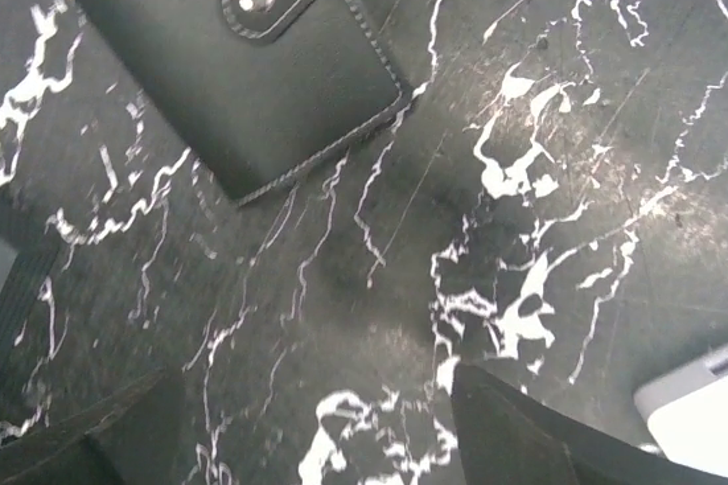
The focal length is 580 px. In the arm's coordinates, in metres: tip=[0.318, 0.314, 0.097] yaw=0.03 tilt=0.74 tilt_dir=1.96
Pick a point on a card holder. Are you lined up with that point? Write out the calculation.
Card holder: pixel (255, 58)
Spot straight below the gripper: (377, 317)
Error right in the picture ≈ -0.034 m
Error up in the picture ≈ 0.089 m
Picture right, in the arm's axes = (cos(yaw), sin(yaw)) = (cos(0.03), sin(0.03)) = (1.000, 0.030)
Picture up, in the arm's axes = (-sin(yaw), cos(yaw)) = (-0.030, 1.000)
Move = error right · picture right + error up · picture up = -0.034 · (1.000, 0.030) + 0.089 · (-0.030, 1.000) = (-0.037, 0.088) m
Goal = tip + move = (0.318, 0.314) + (-0.037, 0.088) = (0.281, 0.402) m
Distance to move = √((-0.037)² + 0.088²) = 0.095 m
Lined up (within 0.02 m)? 0.095 ≥ 0.02, so no
